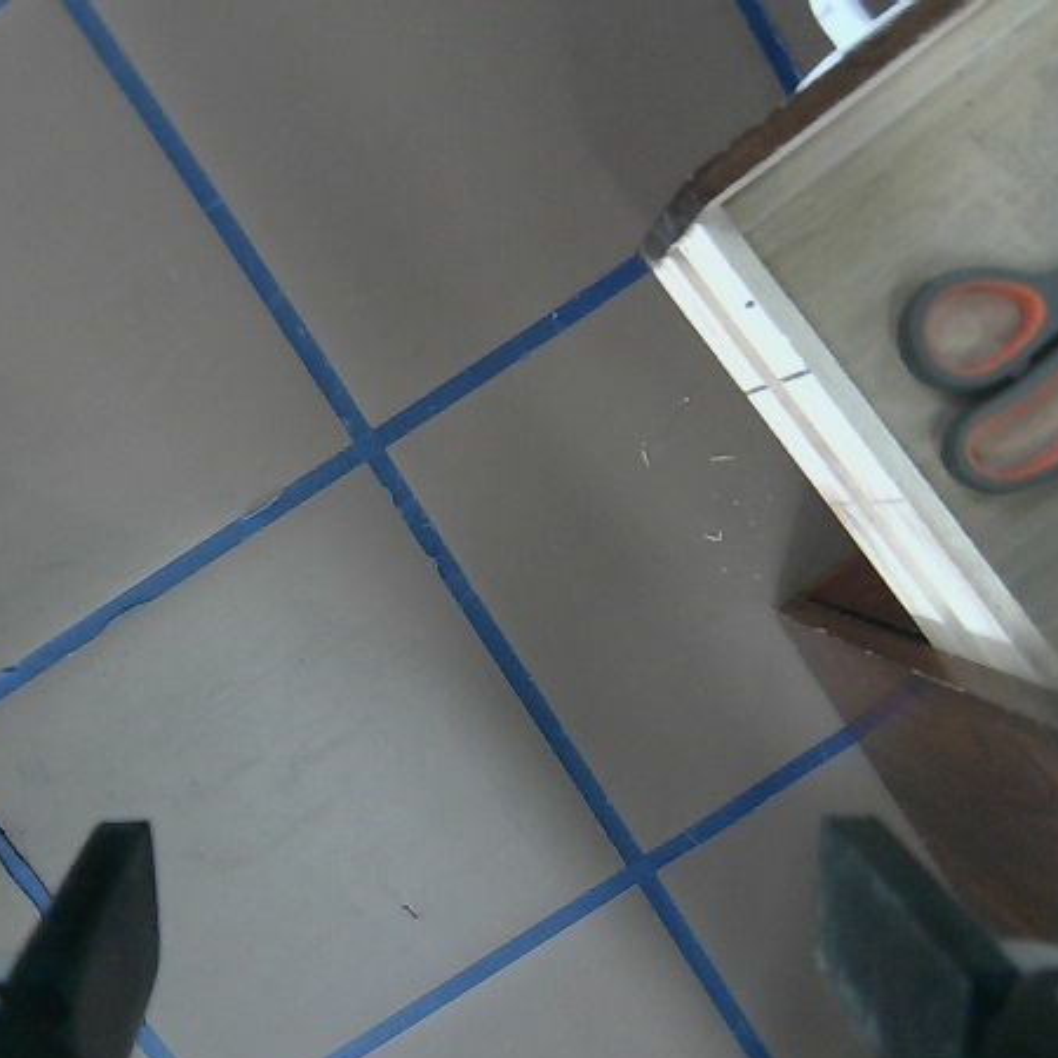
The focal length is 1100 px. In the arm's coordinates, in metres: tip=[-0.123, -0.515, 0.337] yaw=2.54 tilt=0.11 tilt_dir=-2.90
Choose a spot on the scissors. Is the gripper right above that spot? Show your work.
Scissors: pixel (1049, 339)
Going straight down, the gripper lands at: (396, 555)
Gap right in the picture ≈ 0.214 m
Gap up in the picture ≈ 0.084 m
Picture right, in the arm's axes = (cos(yaw), sin(yaw)) = (cos(2.54), sin(2.54)) = (-0.824, 0.566)
Picture up, in the arm's axes = (-sin(yaw), cos(yaw)) = (-0.566, -0.824)
Move = gap right · picture right + gap up · picture up = 0.214 · (-0.824, 0.566) + 0.084 · (-0.566, -0.824) = (-0.224, 0.052) m
Target = tip + move = (-0.123, -0.515) + (-0.224, 0.052) = (-0.347, -0.463) m
Length of the move = √((-0.224)² + 0.052²) = 0.230 m
Lined up (within 0.02 m)? 0.230 ≥ 0.02, so no
